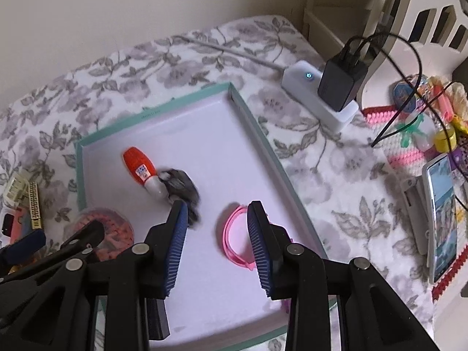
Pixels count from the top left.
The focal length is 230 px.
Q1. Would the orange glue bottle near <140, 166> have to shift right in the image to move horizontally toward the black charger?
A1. yes

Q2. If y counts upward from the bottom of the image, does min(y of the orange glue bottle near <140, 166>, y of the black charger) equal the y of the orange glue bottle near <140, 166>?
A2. yes

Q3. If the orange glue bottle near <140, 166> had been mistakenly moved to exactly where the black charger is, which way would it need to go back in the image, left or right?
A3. left

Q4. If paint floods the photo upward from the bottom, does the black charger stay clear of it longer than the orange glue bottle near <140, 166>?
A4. yes

